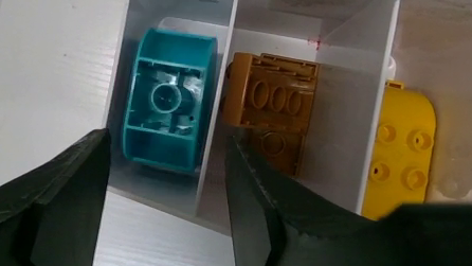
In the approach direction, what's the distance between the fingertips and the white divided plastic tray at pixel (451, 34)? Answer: Roughly 0.043 m.
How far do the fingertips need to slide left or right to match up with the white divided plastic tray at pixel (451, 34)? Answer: Best guess: 0.114 m to the right.
